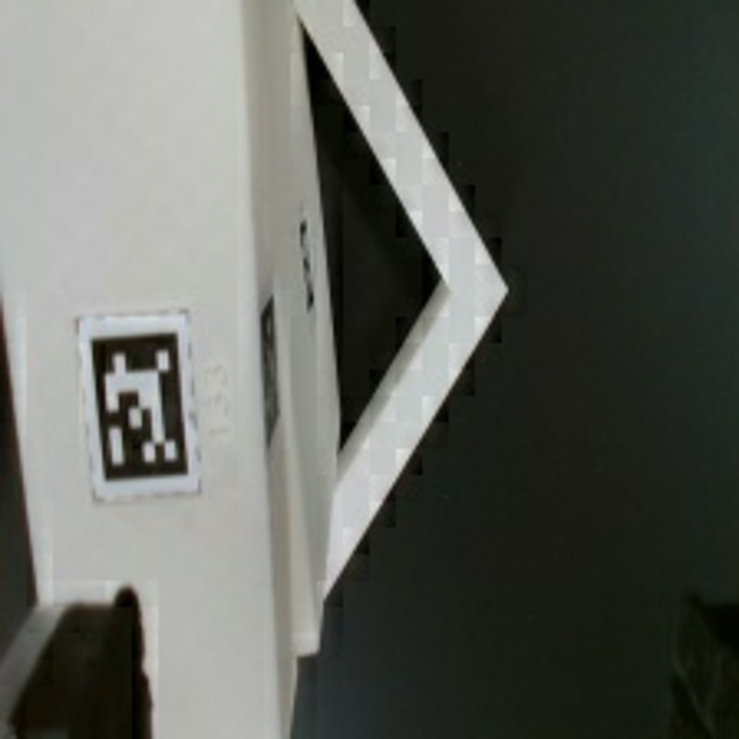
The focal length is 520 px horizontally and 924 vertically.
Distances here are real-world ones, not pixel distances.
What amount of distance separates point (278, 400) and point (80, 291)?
47 millimetres

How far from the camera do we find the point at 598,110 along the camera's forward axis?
271mm

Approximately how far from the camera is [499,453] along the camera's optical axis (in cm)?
29.6

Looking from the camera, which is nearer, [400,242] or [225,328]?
[225,328]

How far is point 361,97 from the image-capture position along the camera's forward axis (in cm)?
24.0

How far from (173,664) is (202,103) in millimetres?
75

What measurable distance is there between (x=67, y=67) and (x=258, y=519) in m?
0.068

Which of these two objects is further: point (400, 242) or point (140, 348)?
point (400, 242)

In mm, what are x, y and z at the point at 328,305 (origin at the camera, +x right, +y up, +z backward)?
(-24, 17, -269)

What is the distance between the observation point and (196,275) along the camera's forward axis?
115 millimetres

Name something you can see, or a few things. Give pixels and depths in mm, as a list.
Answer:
- tag [140,404]: 119 mm

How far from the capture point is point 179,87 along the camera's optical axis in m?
0.110

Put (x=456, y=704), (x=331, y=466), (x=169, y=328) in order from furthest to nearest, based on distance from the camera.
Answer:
(x=456, y=704), (x=331, y=466), (x=169, y=328)

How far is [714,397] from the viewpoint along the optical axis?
29.5 cm

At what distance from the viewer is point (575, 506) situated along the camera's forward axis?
302 millimetres

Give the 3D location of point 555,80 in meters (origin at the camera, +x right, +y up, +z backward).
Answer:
(0.093, 0.082, -0.268)

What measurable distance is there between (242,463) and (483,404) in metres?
0.194

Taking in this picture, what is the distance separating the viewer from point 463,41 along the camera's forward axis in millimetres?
265
